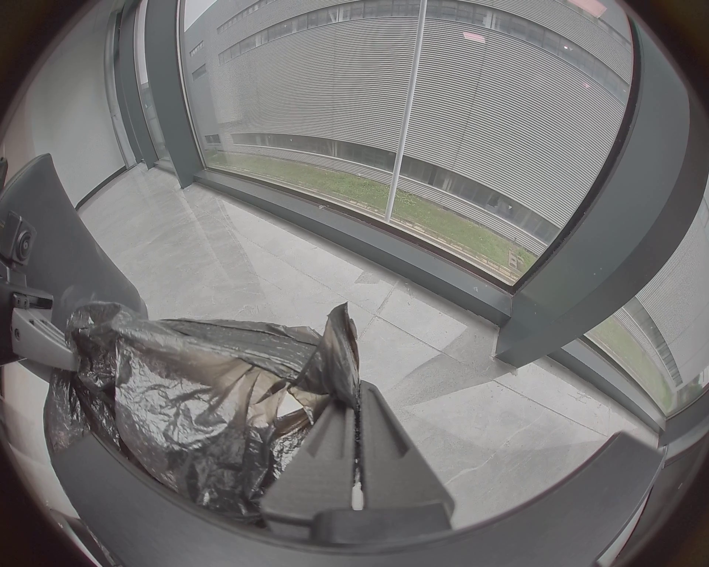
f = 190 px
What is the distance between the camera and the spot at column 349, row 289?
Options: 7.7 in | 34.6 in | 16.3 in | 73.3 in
16.3 in
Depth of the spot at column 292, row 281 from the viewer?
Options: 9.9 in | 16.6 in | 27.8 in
16.6 in
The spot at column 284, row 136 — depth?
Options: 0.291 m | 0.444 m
0.444 m
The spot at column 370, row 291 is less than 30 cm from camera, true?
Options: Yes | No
No
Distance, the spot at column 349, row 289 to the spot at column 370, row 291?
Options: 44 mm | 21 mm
44 mm
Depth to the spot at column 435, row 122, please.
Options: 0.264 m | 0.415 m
0.264 m
